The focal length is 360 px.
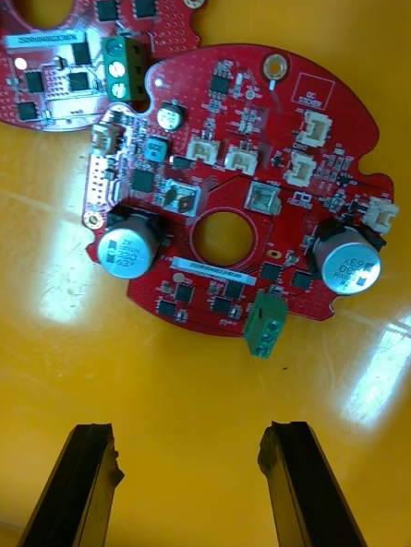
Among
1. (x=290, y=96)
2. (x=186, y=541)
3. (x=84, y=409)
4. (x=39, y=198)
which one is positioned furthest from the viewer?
(x=186, y=541)

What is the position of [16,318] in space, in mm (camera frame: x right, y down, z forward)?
(-71, 17, 134)

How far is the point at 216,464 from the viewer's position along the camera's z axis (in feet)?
0.499

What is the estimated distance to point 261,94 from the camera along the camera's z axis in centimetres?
9.6

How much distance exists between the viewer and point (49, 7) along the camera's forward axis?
0.100 m

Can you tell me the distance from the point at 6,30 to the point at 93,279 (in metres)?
0.080

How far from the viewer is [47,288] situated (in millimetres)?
130

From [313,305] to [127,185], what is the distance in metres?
0.073

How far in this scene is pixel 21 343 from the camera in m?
0.137

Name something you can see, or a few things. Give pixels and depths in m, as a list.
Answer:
- round red circuit board (231, 199): 0.110 m

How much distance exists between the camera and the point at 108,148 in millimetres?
99

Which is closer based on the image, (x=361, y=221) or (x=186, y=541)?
(x=361, y=221)

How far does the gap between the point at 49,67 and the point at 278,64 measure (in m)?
0.066

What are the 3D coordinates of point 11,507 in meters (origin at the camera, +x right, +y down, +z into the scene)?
(-0.088, 0.107, 0.164)

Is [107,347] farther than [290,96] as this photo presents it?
Yes

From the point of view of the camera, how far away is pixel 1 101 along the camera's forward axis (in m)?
0.108

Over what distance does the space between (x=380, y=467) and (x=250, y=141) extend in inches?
5.42

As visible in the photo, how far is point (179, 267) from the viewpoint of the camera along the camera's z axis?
0.122 meters
